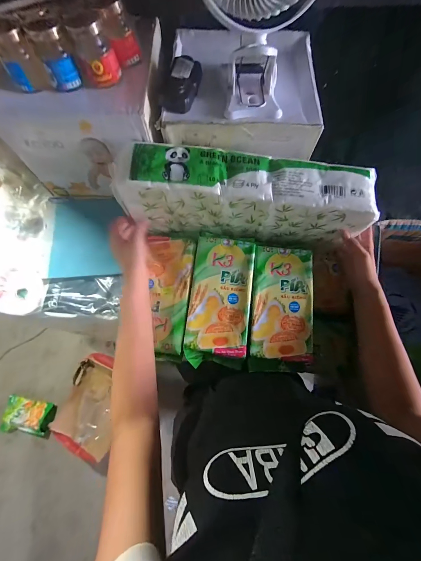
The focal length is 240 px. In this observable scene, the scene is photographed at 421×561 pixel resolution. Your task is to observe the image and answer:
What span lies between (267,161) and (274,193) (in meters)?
0.057

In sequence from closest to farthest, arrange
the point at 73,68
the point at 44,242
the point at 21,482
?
the point at 73,68
the point at 44,242
the point at 21,482

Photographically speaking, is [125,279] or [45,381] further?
[45,381]

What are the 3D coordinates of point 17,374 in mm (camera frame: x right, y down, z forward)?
(-1021, 498, 1294)

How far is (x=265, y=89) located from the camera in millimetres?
377

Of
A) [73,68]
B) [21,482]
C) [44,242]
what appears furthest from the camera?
[21,482]

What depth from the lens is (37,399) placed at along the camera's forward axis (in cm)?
129.0

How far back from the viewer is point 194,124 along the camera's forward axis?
0.373 metres

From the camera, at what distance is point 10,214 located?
0.504m

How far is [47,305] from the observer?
0.472m

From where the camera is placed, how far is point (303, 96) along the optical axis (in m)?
0.396

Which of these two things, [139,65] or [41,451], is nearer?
[139,65]

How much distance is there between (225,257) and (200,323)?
0.428ft

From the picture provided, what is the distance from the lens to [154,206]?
0.414 meters

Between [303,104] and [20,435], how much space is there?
1.727 meters

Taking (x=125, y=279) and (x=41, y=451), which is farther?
(x=41, y=451)

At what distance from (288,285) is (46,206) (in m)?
0.523

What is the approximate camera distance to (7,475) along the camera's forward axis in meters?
1.176

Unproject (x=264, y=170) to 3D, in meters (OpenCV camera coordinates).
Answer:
(0.085, -0.171, 0.382)

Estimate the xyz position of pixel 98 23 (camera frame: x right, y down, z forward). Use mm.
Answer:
(-153, -350, 333)

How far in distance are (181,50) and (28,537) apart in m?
1.886

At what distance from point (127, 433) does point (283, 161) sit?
445 mm

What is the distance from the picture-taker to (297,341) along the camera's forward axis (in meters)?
0.432
